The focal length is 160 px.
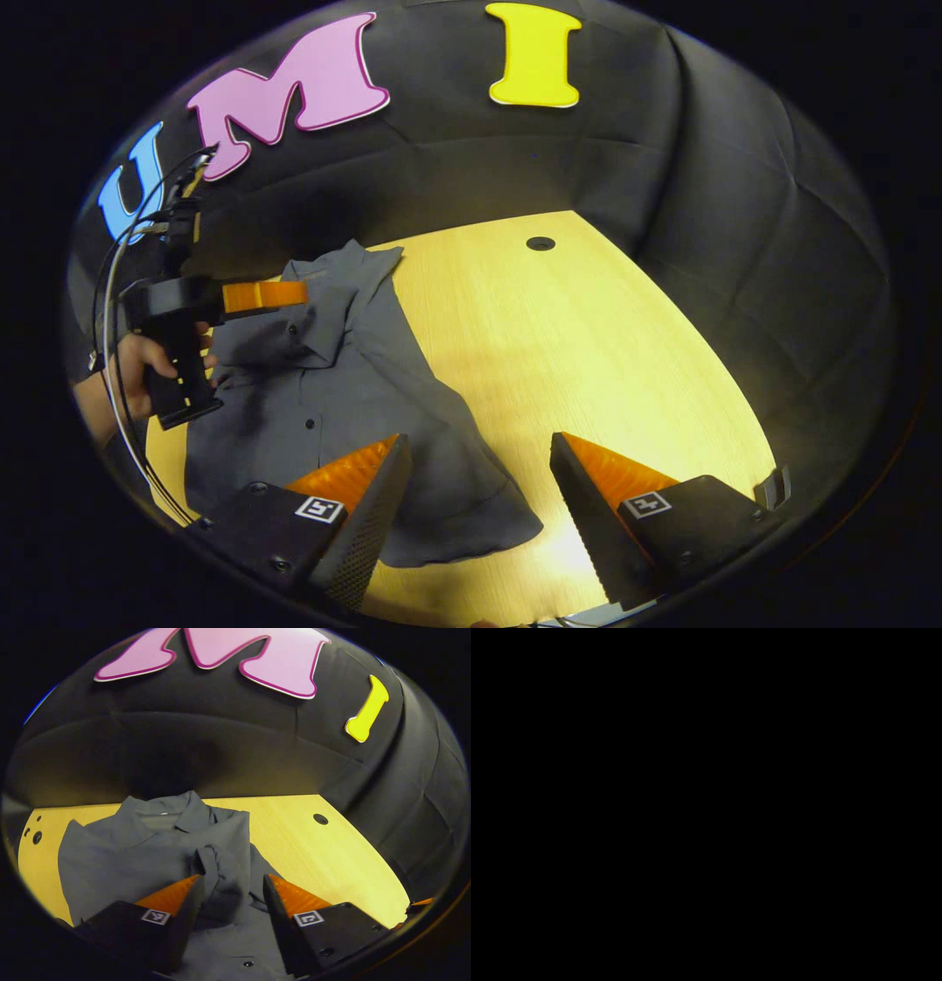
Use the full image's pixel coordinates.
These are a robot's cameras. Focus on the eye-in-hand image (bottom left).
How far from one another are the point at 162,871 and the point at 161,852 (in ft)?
0.151

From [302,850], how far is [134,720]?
42.7 centimetres

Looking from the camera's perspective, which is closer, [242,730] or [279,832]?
[242,730]

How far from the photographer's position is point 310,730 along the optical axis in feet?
0.889

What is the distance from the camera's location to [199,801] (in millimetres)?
371

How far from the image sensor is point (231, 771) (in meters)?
0.331

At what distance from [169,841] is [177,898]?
0.692 ft

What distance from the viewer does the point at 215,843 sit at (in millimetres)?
300

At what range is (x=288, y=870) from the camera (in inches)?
10.53

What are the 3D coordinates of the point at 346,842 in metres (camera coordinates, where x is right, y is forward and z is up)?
(0.325, 0.362, -0.125)

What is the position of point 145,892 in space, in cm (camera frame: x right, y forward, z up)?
(-14.1, 18.0, -15.5)

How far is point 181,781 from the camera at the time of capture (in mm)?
319

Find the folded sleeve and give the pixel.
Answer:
(216, 869)

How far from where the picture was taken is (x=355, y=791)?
600mm

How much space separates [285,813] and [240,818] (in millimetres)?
142

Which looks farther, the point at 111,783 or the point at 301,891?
the point at 111,783

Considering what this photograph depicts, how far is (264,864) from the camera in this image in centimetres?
27.0

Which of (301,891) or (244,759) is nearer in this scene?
(301,891)
